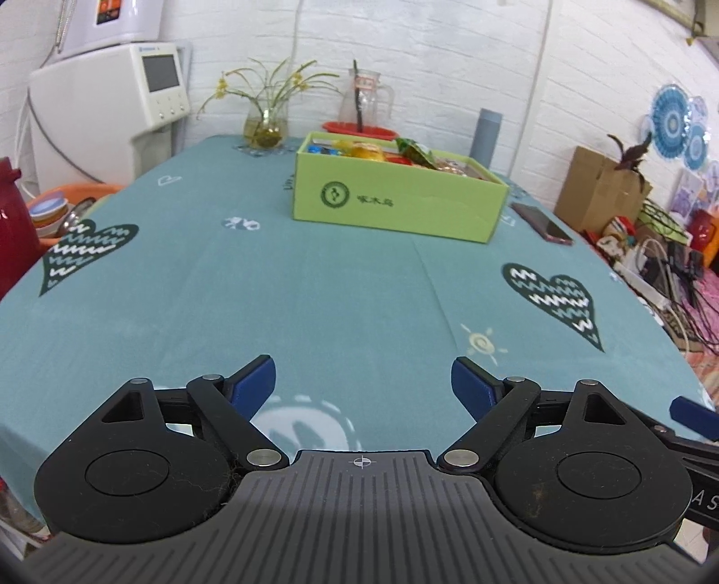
Does the surface at x=566, y=322 lie beyond 20 centimeters of the camera?
1. Yes
2. No
1
Say the depth of the surface at x=99, y=398.
1. 16.6 centimeters
2. 7.8 centimeters
1
What's the z-distance of the surface at x=193, y=42 from the camera?
1. 114.4 centimeters
2. 63.7 centimeters
3. 205.6 centimeters
2
